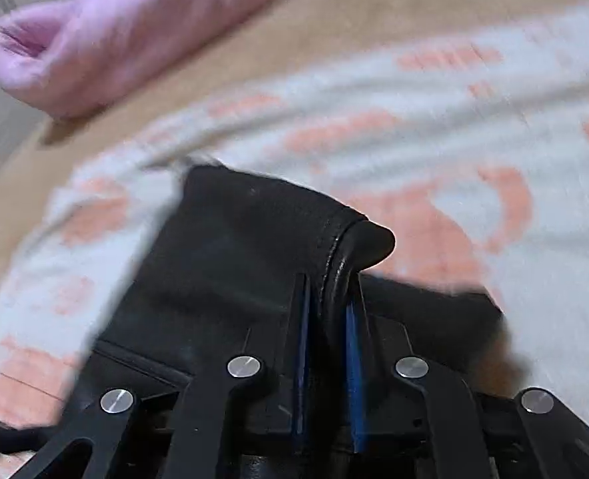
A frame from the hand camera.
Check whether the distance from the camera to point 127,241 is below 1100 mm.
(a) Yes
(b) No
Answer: a
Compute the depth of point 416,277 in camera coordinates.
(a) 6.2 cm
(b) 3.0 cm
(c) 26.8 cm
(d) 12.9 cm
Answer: c
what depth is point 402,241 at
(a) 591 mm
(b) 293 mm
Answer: b
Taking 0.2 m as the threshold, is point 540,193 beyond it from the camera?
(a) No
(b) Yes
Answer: b
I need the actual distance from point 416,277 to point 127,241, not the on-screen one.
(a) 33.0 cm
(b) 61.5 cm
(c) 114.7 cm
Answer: a
